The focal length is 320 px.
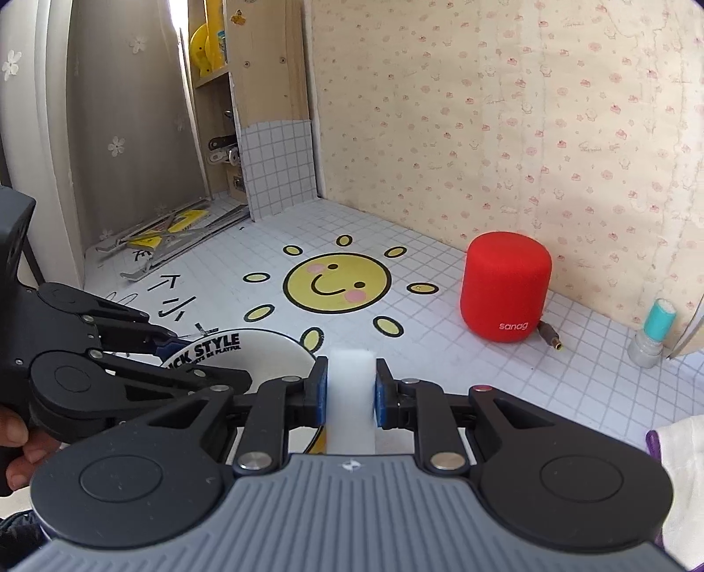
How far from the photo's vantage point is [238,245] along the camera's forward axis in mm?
460

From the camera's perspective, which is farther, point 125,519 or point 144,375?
point 144,375

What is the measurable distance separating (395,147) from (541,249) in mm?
254

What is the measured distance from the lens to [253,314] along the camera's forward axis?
0.33 metres

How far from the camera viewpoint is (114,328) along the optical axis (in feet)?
0.52

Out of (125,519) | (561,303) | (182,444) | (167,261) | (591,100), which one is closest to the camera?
(125,519)

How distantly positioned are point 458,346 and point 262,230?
34.8 cm

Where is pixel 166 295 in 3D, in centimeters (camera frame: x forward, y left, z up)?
(36.4, 23.1, -1.0)

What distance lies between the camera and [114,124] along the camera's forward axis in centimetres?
42.3

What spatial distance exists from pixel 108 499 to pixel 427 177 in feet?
1.43

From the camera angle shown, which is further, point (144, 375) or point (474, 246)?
point (474, 246)

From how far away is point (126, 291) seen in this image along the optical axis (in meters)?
0.38

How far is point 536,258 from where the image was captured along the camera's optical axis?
23.7cm

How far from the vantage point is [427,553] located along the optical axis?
0.114ft

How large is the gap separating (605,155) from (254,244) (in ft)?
1.47

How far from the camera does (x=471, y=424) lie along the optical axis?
0.08 metres

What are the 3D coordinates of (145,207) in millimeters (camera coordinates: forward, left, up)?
(562, 423, 161)
